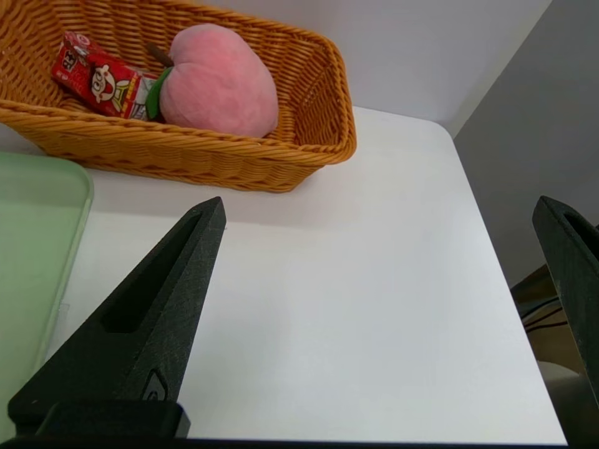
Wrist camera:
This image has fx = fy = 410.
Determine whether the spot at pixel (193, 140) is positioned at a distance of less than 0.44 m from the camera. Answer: yes
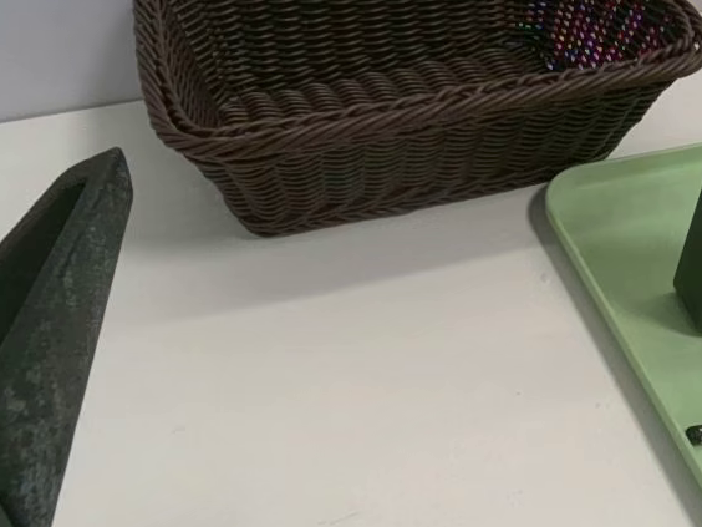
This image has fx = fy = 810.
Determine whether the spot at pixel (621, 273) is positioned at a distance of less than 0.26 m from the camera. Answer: no
